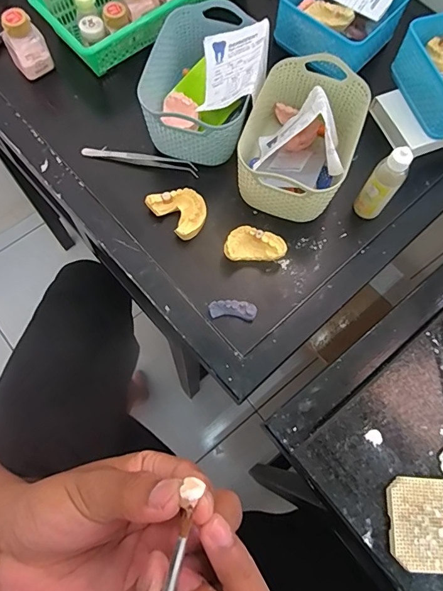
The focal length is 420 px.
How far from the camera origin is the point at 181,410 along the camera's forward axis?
1.098m

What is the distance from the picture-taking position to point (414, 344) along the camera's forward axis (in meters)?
0.394

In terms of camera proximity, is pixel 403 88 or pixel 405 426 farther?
pixel 403 88

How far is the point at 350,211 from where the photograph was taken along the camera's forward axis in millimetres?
519

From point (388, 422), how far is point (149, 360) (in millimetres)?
829

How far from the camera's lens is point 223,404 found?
1090 mm

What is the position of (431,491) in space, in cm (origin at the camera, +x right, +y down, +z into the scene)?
(16.7, 15.7, 33.8)

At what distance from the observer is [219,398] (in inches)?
43.12

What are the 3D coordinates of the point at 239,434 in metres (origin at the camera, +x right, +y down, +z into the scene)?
(0.044, 0.351, 1.068)

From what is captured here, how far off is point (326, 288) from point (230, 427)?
0.695 m

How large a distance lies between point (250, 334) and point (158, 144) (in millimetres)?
247

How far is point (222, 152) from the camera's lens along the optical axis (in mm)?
498

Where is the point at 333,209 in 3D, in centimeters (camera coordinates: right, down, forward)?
(13.6, -10.5, 51.6)

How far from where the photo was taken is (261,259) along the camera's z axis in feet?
1.550

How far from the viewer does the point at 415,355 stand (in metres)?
0.385

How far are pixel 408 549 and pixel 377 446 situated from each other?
7.6cm

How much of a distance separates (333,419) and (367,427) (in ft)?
0.093

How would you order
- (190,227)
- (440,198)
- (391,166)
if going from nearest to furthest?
(391,166)
(190,227)
(440,198)

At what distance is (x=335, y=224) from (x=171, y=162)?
0.697ft

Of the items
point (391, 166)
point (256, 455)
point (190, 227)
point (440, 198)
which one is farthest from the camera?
point (256, 455)

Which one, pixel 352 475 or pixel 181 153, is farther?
pixel 181 153

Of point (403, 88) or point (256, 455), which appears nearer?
point (403, 88)

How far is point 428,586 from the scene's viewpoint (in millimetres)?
324
